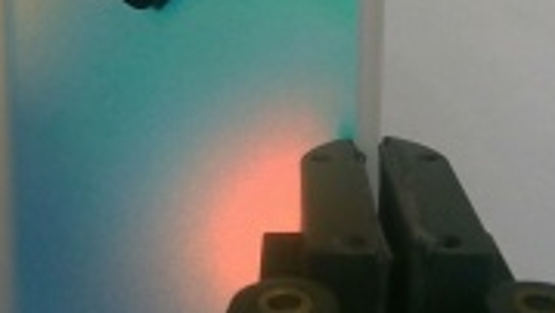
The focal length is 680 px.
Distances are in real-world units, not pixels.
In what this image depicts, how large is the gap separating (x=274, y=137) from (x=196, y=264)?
0.080 feet

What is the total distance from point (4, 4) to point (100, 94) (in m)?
0.024

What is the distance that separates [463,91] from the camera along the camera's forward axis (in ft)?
0.864

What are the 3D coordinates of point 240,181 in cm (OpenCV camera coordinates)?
(-0.6, 0.4, 10.4)

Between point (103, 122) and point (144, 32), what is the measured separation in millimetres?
16

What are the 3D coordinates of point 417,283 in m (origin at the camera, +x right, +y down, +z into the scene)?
(0.015, 0.014, 0.072)

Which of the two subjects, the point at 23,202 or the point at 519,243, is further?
the point at 519,243

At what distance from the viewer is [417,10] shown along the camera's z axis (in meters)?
0.286

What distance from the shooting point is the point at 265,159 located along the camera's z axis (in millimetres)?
102

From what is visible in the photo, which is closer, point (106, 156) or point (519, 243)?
point (106, 156)

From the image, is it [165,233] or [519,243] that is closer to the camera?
[165,233]

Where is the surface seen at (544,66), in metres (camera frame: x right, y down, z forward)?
(0.109, -0.037, 0.271)

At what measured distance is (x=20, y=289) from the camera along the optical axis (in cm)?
12.0

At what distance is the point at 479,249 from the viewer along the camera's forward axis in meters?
0.071

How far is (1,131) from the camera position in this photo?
0.117 metres

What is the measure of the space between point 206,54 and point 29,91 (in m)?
0.033

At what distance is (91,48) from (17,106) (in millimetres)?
17

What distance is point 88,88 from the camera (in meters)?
0.113

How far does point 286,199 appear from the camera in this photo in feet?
0.337

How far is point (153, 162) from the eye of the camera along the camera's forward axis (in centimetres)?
10.9

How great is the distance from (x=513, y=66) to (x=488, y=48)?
1.3cm
